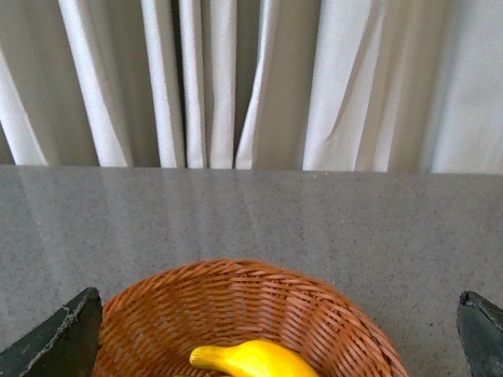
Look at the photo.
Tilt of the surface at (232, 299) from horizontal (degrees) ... 68
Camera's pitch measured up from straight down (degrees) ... 59
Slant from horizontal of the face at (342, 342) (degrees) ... 63
